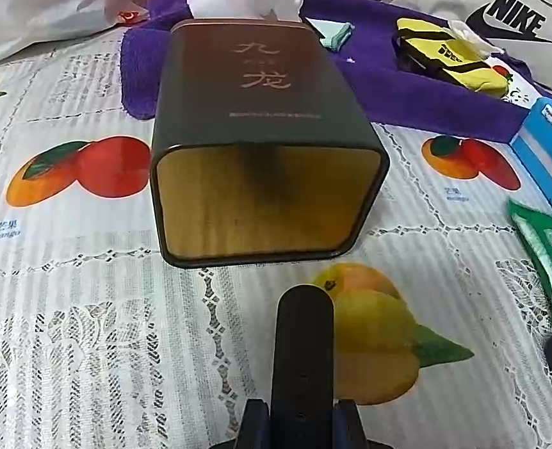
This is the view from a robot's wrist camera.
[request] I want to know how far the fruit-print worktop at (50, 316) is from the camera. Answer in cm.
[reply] 13.6 centimeters
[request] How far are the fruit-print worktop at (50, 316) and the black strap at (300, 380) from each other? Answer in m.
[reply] 0.101 meters
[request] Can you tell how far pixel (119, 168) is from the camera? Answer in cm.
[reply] 19.5 centimeters
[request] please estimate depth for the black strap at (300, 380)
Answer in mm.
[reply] 121 millimeters
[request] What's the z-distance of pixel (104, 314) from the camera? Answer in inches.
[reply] 5.5 inches
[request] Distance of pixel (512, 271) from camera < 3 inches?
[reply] no
